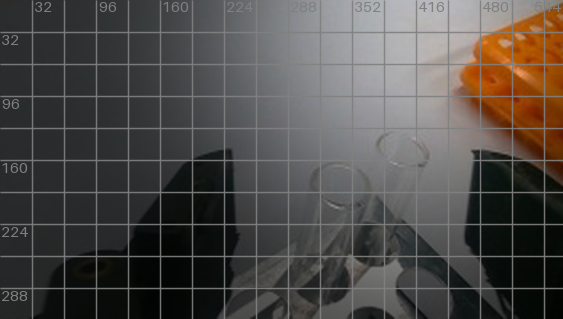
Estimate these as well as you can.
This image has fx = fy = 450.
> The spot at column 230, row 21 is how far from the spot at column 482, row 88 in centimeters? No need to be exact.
19
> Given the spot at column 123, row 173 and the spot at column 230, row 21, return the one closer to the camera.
spot at column 123, row 173
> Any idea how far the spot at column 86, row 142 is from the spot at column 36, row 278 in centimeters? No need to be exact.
8
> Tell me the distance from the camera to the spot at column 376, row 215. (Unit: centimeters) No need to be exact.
14
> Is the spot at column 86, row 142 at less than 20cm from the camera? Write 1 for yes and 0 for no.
0
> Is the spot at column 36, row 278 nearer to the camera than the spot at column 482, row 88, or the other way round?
spot at column 36, row 278
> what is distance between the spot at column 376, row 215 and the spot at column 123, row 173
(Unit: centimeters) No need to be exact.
15
